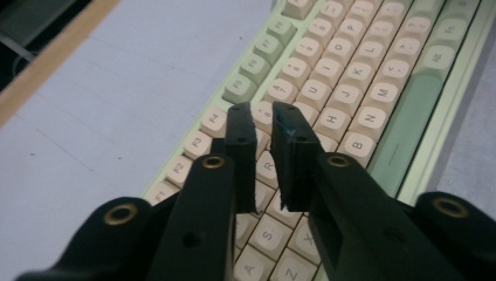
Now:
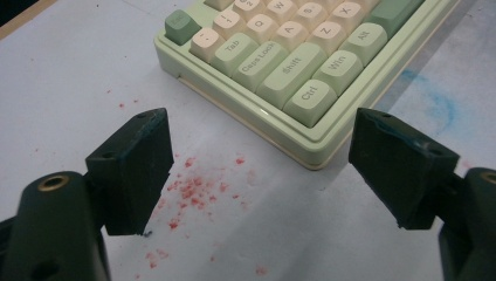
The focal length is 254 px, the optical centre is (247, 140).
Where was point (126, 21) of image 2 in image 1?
[67, 182]
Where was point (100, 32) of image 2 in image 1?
[38, 198]
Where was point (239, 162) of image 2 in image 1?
out of view
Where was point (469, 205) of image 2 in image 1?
on the gripper
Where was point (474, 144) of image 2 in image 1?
out of view
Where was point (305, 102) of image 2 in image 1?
out of view
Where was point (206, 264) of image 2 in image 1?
out of view
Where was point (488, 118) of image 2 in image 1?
out of view
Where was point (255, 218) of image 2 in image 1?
out of view
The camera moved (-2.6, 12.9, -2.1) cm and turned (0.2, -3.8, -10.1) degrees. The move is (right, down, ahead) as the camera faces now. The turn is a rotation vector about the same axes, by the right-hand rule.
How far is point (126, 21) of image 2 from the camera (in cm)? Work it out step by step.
In image 1: (67, 182)
Lens distortion: small
Without the rotation = (67, 182) rotated by (-0.2, 3.8, 10.1) degrees = (87, 152)
Disparity in y = 152 - 21 = 131 px
Pixels from centre = 152 - 140 = 12 px
Depth = (focal length * move down - pixels from centre * move ahead) / disparity = (254 * 12.9 - 12 * (-2.1)) / 131 = (3276.6 - (-25.2)) / 131 = 3301.8 / 131 = 25.2 cm
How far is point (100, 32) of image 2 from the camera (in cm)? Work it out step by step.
In image 1: (38, 198)
Lens distortion: small
Without the rotation = (38, 198) rotated by (-0.2, 3.8, 10.1) degrees = (58, 162)
Disparity in y = 162 - 32 = 130 px
Pixels from centre = 162 - 140 = 22 px
Depth = (focal length * move down - pixels from centre * move ahead) / disparity = (254 * 12.9 - 22 * (-2.1)) / 130 = (3276.6 - (-46.2)) / 130 = 3322.8 / 130 = 25.6 cm
